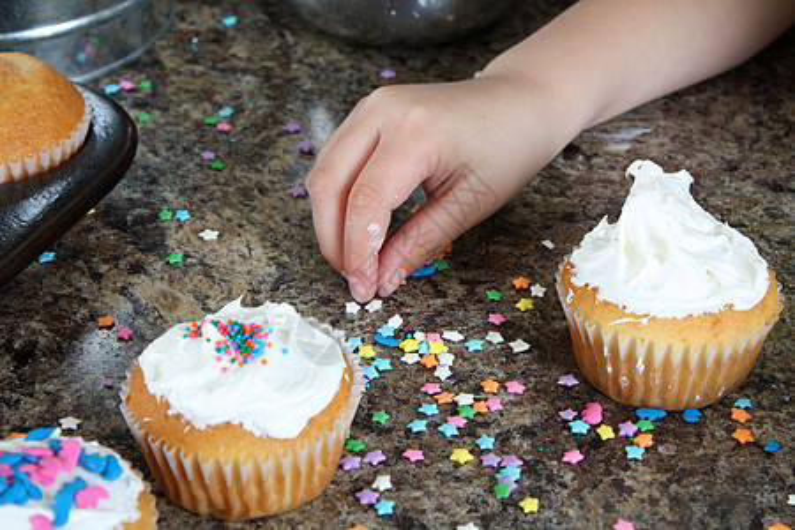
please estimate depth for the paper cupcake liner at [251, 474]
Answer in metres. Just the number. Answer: 0.438
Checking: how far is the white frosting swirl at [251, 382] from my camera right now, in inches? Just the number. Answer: 17.4
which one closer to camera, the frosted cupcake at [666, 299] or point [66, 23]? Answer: frosted cupcake at [666, 299]
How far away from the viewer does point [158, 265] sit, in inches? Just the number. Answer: 21.7
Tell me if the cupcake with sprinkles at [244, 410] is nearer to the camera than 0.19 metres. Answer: no
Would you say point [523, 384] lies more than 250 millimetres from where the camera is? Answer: yes
